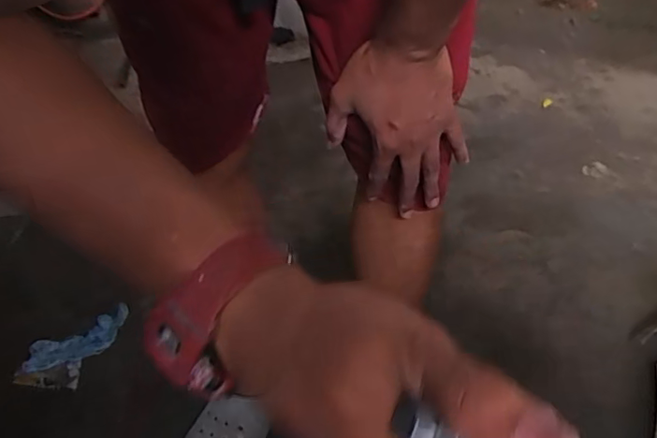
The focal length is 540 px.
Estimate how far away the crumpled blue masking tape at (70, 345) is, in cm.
105.0
